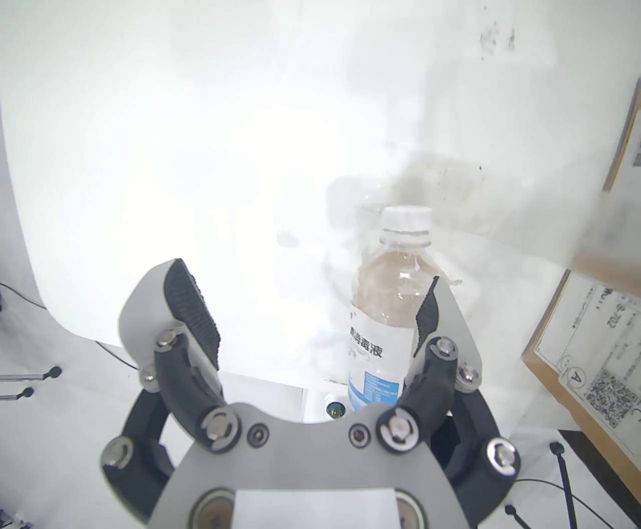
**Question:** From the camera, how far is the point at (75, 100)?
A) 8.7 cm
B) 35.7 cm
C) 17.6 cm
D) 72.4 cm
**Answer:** C

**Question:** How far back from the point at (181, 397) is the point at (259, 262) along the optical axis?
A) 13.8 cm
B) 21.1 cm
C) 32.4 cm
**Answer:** A

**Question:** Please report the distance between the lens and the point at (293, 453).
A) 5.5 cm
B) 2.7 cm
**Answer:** A

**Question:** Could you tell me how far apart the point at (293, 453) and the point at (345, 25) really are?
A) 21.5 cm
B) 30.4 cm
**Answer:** A

